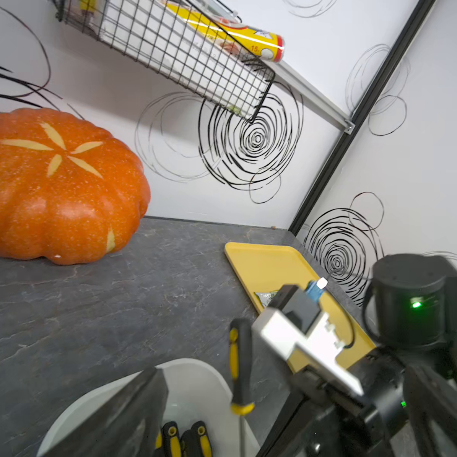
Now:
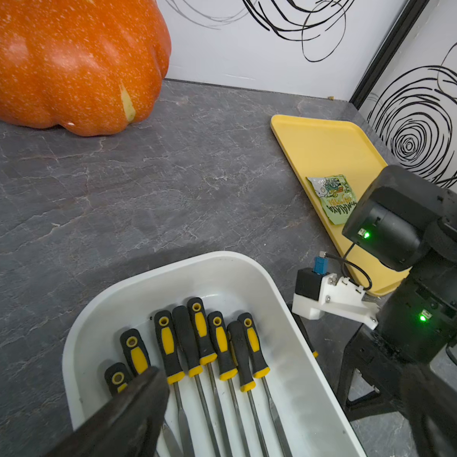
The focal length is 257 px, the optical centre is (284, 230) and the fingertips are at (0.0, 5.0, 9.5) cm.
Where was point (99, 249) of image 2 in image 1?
[61, 368]
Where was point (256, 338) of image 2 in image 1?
[208, 445]
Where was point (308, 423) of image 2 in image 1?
out of view
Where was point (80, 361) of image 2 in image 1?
out of view
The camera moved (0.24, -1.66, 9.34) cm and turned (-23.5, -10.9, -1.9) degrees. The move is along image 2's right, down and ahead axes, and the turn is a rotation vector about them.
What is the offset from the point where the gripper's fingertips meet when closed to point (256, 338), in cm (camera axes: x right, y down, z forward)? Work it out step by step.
Same point in image 1: (208, 445)
Lens distortion: small, but non-square pixels can throw off triangulation
Depth by eye ≈ 26.6 cm
Right of the camera ≈ -2.9 cm
Down from the camera ≈ 10.4 cm
From the fingertips = (right, down, depth) − fingertips = (-2.9, 10.4, 26.6) − (0.0, 5.0, 9.5) = (-2.9, 5.4, 17.1) cm
Between the fingers? no
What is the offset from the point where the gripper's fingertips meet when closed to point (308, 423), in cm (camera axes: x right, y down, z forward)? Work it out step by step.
Same point in image 1: out of view, so can't triangulate
Depth by eye ≈ 24.2 cm
Right of the camera ≈ 2.3 cm
Down from the camera ≈ 17.0 cm
From the fingertips = (right, down, depth) − fingertips = (2.3, 17.0, 24.2) − (0.0, 5.0, 9.5) = (2.3, 12.0, 14.7) cm
Between the fingers? no
